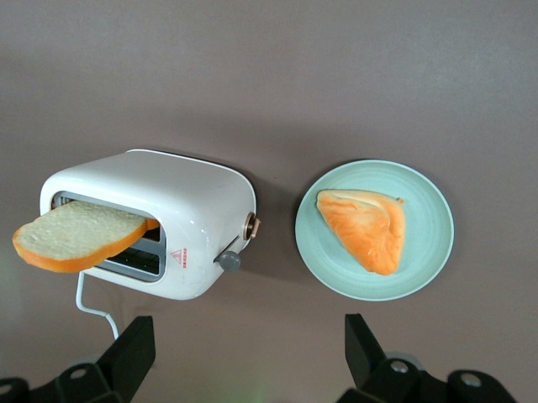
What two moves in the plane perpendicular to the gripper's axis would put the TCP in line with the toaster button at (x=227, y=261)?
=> left 0.039 m, then down 0.034 m
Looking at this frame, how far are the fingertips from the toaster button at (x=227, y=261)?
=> 0.193 m
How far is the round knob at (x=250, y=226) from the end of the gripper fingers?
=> 0.285 m
